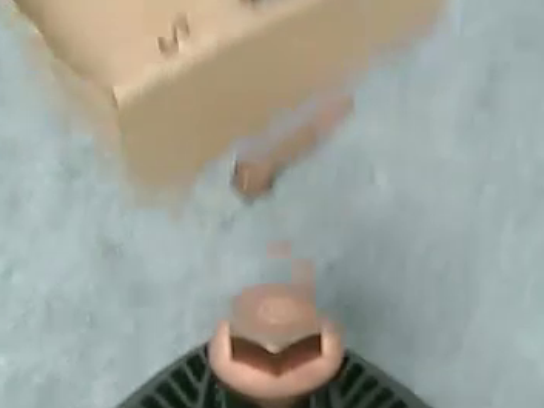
**Question:** Could you estimate how far the point at (x=259, y=274) is from the camera? Answer in centimeters. No need to be exact.
**Answer:** 30 cm

**Question:** i need the depth for the point at (x=475, y=291)
Answer in centimeters. No need to be exact.
**Answer:** 30 cm

**Question:** Depth estimate for the point at (x=446, y=208), please. Answer in centimeters. No need to be exact.
**Answer:** 32 cm

